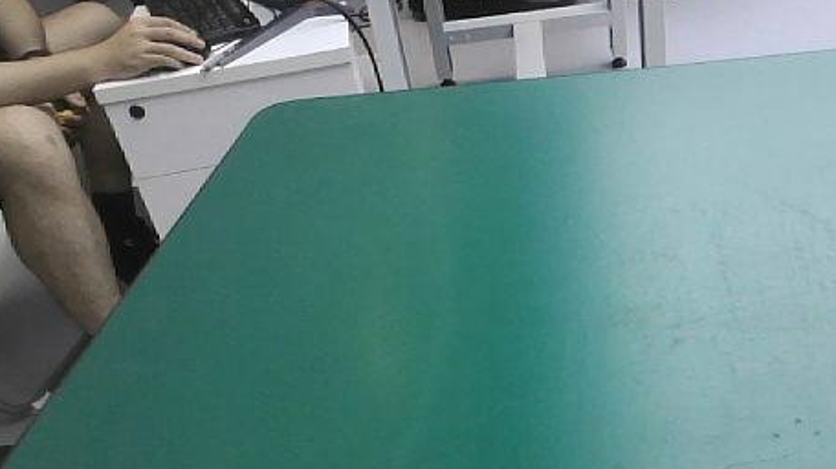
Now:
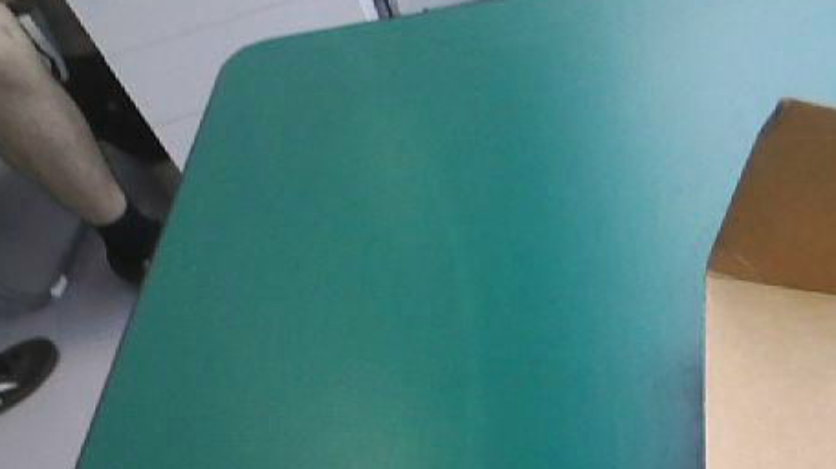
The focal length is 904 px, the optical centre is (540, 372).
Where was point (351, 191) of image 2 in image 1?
[358, 188]
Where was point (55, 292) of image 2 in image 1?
[37, 404]
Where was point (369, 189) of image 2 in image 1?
[374, 187]
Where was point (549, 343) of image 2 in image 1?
[518, 281]
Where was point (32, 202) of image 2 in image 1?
[30, 325]
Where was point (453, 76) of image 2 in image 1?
[455, 124]
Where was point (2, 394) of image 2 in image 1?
out of view
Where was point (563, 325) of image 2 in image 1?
[532, 270]
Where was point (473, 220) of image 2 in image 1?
[462, 207]
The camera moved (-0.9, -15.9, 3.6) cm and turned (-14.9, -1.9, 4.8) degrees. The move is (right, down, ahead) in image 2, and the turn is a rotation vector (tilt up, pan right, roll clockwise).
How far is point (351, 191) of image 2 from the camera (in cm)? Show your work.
Match in image 1: (358, 188)
Lens distortion: small
Without the rotation = (358, 188) rotated by (14.9, 1.9, -4.8) degrees = (348, -58)
Shift in y = -58 - 191 = -249 px
Pixels from centre = -58 - 372 = -430 px
Depth = (focal length * move down - pixels from centre * move ahead) / shift = (904 * (-15.9) - (-430) * 3.6) / (-249) = (-14373.6 - (-1548)) / (-249) = -12825.6 / (-249) = 51.5 cm
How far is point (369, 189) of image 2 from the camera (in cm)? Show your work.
Match in image 1: (374, 187)
Lens distortion: small
Without the rotation = (374, 187) rotated by (14.9, 1.9, -4.8) degrees = (365, -60)
Shift in y = -60 - 189 = -249 px
Pixels from centre = -60 - 372 = -432 px
Depth = (focal length * move down - pixels from centre * move ahead) / shift = (904 * (-15.9) - (-432) * 3.6) / (-249) = (-14373.6 - (-1555.2)) / (-249) = -12818.4 / (-249) = 51.5 cm
